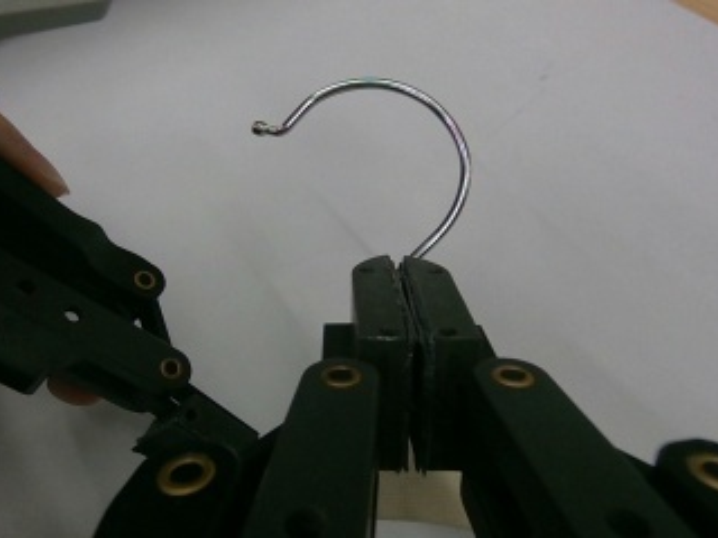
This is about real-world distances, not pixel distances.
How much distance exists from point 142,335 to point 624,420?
0.14 meters

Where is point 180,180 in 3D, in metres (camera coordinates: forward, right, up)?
(0.199, -0.073, 0.036)

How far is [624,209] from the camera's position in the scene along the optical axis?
18.6 centimetres

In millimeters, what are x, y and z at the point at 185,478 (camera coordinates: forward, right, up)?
(54, -19, -23)

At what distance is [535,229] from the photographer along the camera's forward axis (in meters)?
0.18

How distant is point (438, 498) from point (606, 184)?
13.7 cm

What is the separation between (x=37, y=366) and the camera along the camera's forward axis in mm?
104

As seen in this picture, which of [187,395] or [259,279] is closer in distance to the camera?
[187,395]

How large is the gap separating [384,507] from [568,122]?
17.3 cm

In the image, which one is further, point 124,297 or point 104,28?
point 104,28

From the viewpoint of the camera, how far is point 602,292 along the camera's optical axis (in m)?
0.17

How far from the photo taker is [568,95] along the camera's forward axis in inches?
8.70

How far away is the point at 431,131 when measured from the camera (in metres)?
0.21

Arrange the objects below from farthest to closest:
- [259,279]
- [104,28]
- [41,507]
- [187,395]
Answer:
[104,28]
[259,279]
[41,507]
[187,395]

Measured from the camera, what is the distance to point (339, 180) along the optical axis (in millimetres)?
197

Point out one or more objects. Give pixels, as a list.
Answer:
- metal hook (434,106)

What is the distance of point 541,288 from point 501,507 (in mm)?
118

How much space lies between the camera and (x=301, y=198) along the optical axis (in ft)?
0.63
